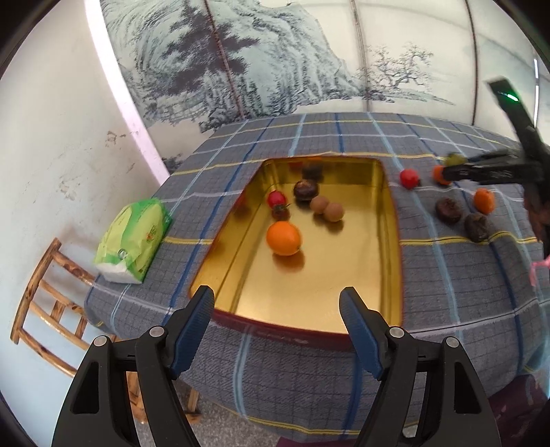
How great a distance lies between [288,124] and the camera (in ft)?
1.823

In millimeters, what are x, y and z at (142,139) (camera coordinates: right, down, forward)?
(-676, -470, 836)

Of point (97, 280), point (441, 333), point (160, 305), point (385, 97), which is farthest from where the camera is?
point (385, 97)

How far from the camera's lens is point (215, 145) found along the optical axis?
1.838ft

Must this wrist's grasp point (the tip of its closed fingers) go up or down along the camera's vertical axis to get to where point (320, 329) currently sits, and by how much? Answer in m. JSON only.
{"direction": "down", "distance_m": 0.053}

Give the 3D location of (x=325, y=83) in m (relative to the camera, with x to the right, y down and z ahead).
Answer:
(0.177, -0.536, 0.611)

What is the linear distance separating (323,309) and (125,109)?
1.141m

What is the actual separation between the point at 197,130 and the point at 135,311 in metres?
0.816

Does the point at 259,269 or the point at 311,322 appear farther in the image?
the point at 259,269

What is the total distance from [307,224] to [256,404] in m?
0.215

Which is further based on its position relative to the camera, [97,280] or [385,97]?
[385,97]

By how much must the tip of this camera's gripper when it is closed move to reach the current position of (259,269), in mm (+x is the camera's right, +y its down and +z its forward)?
(-18, 7, 105)

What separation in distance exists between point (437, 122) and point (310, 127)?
1.403 ft

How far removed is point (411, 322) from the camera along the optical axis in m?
0.153

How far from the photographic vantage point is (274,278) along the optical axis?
22.3 cm

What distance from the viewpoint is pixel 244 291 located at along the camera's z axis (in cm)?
21.9

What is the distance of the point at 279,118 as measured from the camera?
0.618 meters

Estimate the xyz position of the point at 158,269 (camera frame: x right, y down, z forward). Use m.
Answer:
(-0.167, 0.053, 0.265)

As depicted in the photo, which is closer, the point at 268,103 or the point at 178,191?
the point at 178,191

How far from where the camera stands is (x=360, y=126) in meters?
0.472

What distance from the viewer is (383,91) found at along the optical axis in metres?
0.577

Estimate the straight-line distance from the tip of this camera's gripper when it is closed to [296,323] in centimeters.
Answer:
7.6

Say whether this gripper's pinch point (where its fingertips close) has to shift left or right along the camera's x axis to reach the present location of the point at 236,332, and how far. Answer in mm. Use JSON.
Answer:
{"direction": "left", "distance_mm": 38}

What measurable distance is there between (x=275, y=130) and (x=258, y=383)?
0.565 m

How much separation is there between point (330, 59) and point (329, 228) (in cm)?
67.2

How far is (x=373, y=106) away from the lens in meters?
0.636

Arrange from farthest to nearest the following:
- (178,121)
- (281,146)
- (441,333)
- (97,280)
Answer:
(178,121)
(281,146)
(97,280)
(441,333)
